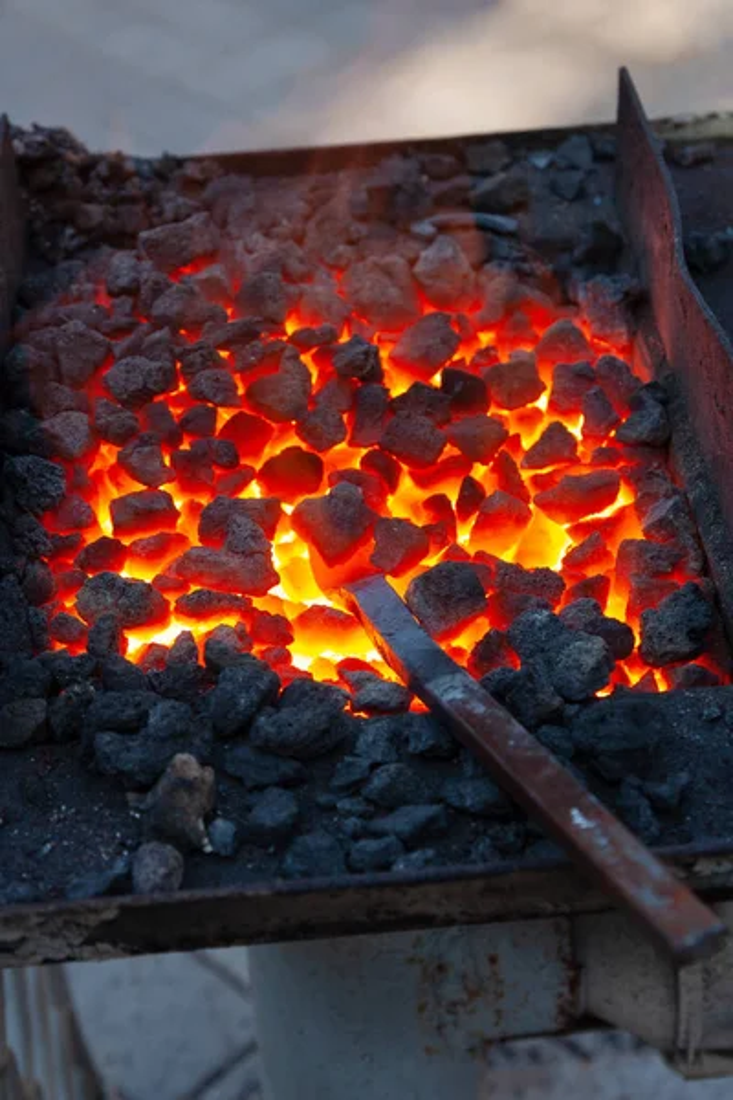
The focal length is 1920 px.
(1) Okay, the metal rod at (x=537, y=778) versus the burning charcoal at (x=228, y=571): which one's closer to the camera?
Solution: the metal rod
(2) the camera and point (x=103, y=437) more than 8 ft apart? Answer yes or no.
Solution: no
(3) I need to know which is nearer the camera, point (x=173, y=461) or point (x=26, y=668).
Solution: point (x=26, y=668)
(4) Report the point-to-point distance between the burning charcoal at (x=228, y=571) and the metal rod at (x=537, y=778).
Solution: 1.0 ft
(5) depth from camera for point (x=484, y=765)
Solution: 3.5 ft
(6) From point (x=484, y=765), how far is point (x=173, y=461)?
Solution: 1.2 ft
